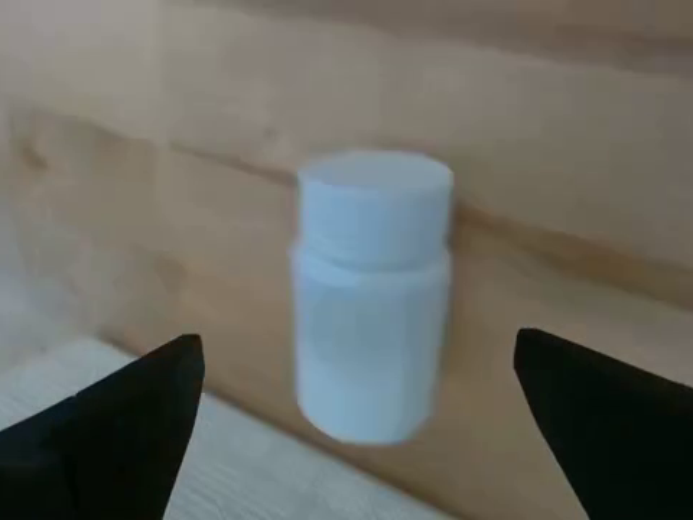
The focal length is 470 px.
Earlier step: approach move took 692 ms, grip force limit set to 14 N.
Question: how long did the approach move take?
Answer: The approach move took 692 ms.

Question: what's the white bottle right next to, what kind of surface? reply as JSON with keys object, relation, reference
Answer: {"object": "white bottle", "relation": "next to", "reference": "light brown wood-grain surface"}

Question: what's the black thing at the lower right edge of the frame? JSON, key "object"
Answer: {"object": "gripper finger"}

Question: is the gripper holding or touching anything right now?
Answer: nothing, jaws are open

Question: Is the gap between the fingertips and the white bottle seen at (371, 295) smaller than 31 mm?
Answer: Yes

